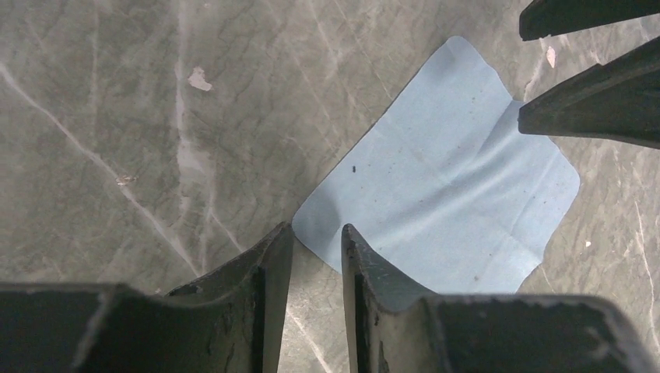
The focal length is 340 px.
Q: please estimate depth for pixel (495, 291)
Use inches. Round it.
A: About 8 in.
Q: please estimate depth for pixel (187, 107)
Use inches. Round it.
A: About 5 in.
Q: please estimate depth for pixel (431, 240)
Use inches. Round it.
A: About 7 in.
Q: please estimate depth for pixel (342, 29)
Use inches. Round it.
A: About 6 in.
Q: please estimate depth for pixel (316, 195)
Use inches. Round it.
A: About 6 in.
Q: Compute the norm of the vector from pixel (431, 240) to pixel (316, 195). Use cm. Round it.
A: About 7 cm.
